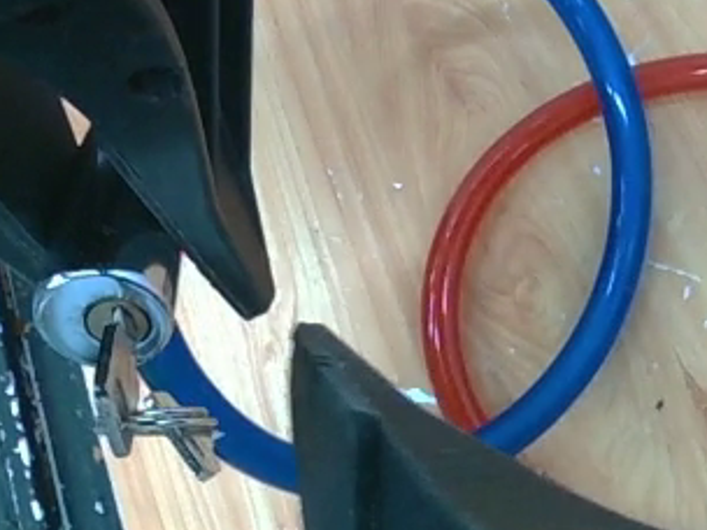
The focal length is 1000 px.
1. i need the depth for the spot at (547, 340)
roughly 34.9 centimeters
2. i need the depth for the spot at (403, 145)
roughly 37.4 centimeters
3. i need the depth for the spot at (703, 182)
roughly 35.0 centimeters
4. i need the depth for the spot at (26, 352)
roughly 39.8 centimeters
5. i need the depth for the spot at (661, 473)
roughly 33.4 centimeters
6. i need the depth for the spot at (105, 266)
roughly 16.5 centimeters
